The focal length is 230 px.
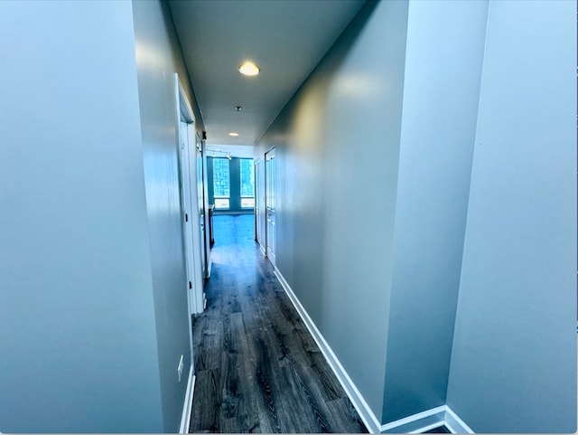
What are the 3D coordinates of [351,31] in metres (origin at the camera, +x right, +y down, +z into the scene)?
(0.41, -1.21, 1.48)

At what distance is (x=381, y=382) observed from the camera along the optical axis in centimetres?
128

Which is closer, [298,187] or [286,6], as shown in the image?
[286,6]

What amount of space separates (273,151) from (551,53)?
3.38 meters

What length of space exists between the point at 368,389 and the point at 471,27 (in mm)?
2041

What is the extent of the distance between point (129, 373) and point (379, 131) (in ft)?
5.27

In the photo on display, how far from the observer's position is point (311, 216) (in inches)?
90.3

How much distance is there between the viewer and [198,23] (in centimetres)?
146

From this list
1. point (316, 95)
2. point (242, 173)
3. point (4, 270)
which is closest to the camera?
point (4, 270)

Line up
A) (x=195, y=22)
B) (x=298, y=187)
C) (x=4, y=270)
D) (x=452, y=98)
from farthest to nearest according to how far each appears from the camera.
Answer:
1. (x=298, y=187)
2. (x=195, y=22)
3. (x=452, y=98)
4. (x=4, y=270)

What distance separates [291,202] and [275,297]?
131cm

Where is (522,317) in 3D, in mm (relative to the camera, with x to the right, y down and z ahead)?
(1066, 458, 1041)

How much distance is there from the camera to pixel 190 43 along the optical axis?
1.69 meters

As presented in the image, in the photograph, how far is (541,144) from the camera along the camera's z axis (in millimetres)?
950

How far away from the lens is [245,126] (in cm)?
418

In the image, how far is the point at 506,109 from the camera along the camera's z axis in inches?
42.0

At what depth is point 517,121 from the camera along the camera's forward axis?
1.02 m

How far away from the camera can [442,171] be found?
117cm

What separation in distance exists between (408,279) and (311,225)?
3.92ft

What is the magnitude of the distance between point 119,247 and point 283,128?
280 centimetres

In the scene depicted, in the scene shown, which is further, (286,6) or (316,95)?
(316,95)

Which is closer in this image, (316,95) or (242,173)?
(316,95)

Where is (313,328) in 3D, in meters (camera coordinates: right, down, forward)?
(0.24, 1.09, 2.25)
